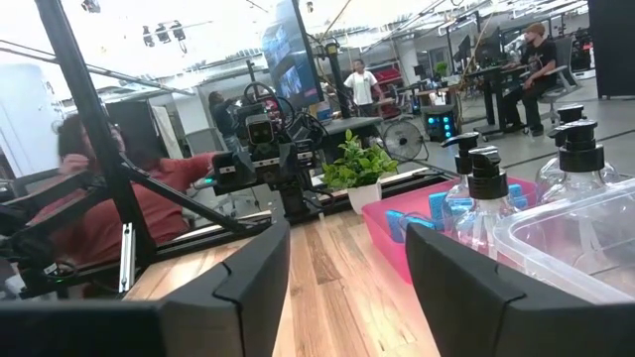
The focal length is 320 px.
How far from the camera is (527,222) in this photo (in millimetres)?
245

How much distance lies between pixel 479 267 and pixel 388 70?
470.2 cm

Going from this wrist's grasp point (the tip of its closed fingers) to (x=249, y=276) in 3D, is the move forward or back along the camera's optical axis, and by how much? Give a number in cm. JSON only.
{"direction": "back", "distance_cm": 4.1}

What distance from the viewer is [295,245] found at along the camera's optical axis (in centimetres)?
52.5

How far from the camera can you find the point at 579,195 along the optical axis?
0.261 meters

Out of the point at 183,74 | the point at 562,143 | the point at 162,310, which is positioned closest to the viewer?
the point at 162,310

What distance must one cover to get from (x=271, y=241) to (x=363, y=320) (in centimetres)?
29.9

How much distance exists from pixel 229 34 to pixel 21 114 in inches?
93.57

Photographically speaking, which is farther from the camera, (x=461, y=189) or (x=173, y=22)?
(x=173, y=22)

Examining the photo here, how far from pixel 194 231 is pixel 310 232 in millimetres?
254

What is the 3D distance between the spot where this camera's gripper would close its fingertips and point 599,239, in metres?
0.263

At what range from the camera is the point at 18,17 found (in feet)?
9.832

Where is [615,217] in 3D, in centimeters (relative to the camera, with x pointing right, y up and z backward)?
(23.8, -3.0, -25.5)

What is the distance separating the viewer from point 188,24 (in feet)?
13.286

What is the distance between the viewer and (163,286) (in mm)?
481

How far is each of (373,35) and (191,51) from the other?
7.820ft

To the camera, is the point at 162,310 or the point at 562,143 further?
the point at 562,143

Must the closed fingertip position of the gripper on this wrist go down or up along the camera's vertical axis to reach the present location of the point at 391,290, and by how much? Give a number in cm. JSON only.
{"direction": "down", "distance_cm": 11.2}

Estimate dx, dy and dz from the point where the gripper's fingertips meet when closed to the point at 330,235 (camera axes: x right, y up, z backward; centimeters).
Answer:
(1.2, -7.3, -42.3)

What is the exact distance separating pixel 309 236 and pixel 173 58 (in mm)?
4322

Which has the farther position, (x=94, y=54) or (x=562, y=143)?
(x=94, y=54)

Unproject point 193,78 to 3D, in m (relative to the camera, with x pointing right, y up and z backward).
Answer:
(-1.604, 1.318, -4.201)

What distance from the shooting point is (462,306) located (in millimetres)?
72

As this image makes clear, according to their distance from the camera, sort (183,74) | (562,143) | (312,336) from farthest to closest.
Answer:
1. (183,74)
2. (312,336)
3. (562,143)

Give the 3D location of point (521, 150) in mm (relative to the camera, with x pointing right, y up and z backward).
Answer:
(2031, 294, -3189)

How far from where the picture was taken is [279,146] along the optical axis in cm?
59.6

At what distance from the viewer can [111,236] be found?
0.756m
